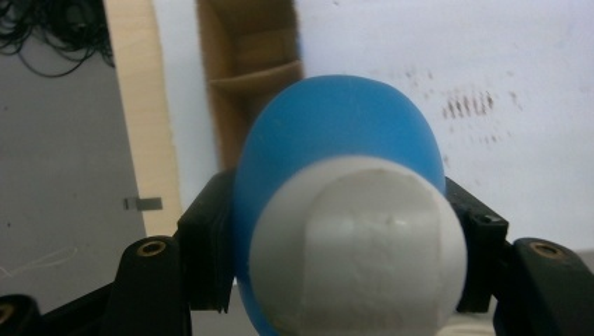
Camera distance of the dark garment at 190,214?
I don't see a dark garment.

